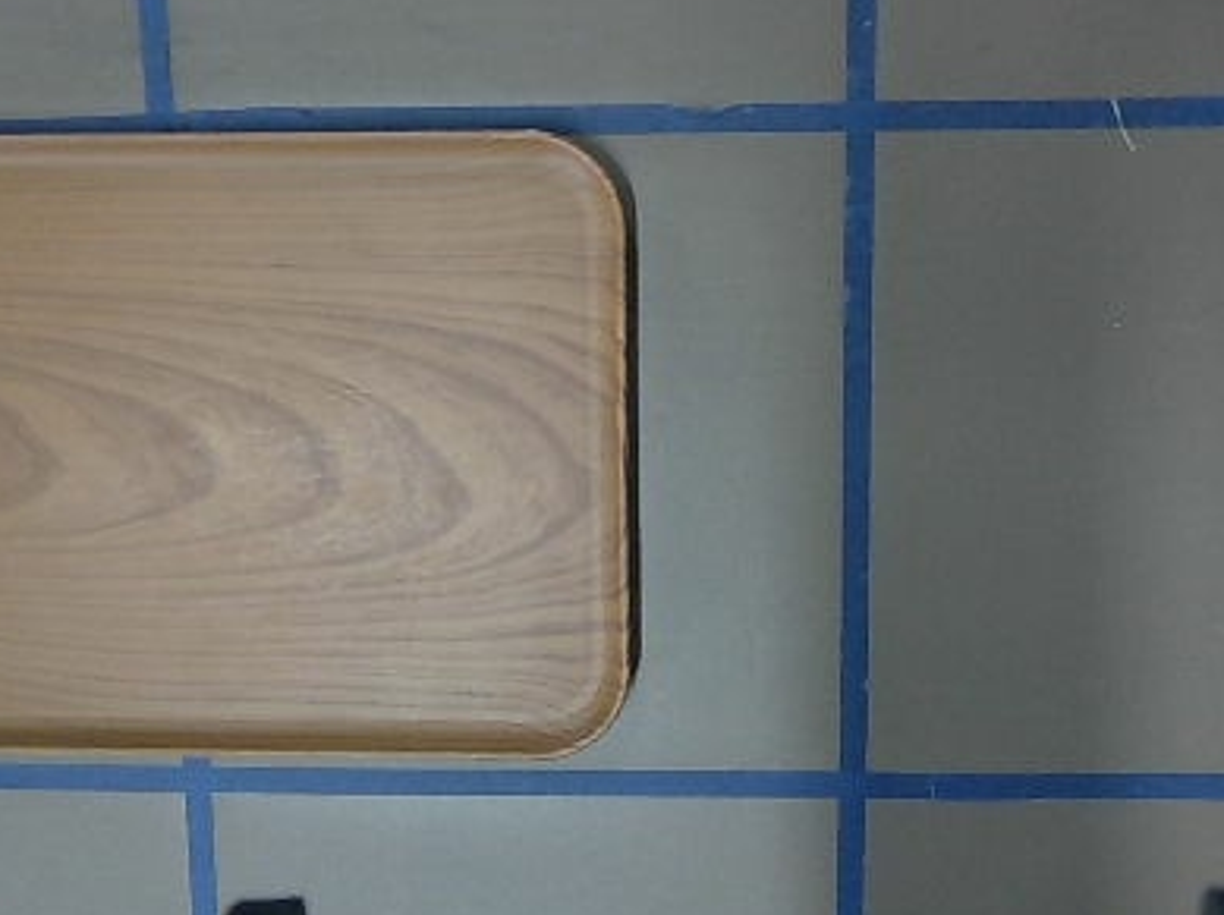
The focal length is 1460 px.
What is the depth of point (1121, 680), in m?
0.526
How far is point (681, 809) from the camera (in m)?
0.540
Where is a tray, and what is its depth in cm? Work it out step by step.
Location: (187, 441)
Edge pixels: (189, 136), (193, 749)
Apparent size = √((193 − 189)² + (749 − 136)²) = 613 px
Real size ≈ 22.4 cm
Distance = focal length × real size ÷ apparent size = 1460 × 22.4 ÷ 613 = 53.4 cm
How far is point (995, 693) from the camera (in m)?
0.529
